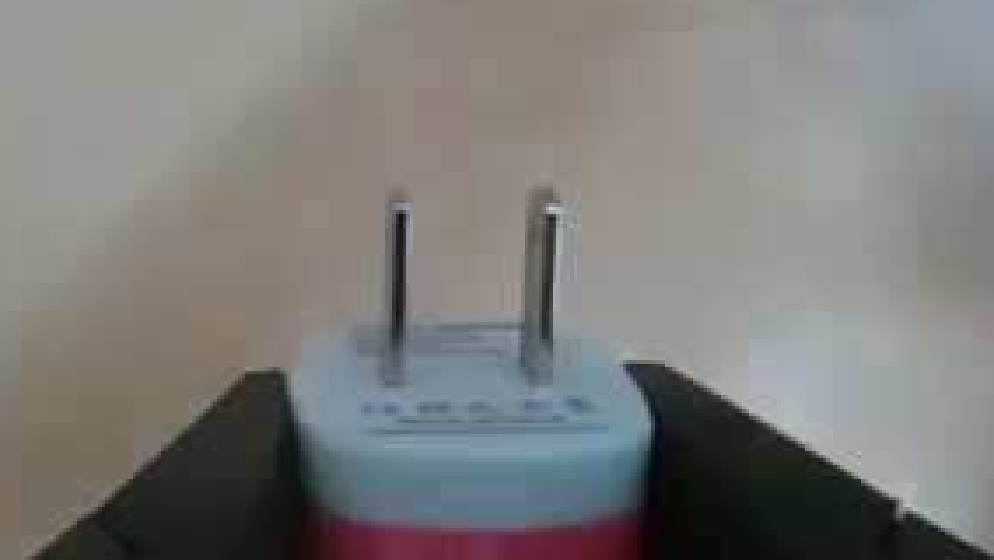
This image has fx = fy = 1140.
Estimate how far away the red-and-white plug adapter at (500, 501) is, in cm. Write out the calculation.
Real size ~ 2.6 cm
Edge pixels: (310, 504), (639, 500)
Apparent size = sqrt((639 - 310)**2 + (504 - 500)**2) = 329 px
Depth = focal length * real size / apparent size = 1140 * 2.6 / 329 = 9.0 cm
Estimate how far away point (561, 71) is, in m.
0.203
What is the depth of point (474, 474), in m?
0.086
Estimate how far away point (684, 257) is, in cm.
22.2
